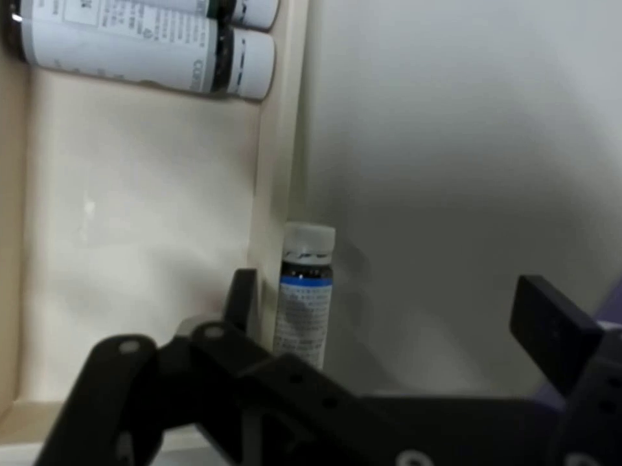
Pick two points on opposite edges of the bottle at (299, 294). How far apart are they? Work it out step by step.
Physical size ≈ 2.0 cm
Edges: (278, 292), (330, 297)
Apparent size = √((330 - 278)² + (297 - 292)²) = 52 px
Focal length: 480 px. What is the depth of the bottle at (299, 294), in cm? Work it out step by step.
Depth = focal length × physical size / apparent size = 480 × 2.0 / 52 = 18.5 cm
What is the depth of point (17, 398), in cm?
17.3
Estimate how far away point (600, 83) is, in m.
0.226
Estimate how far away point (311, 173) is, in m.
0.194
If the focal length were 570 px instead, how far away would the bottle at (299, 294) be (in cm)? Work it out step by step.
Depth = focal length × physical size / apparent size = 570 × 2.0 / 52 = 21.9 cm
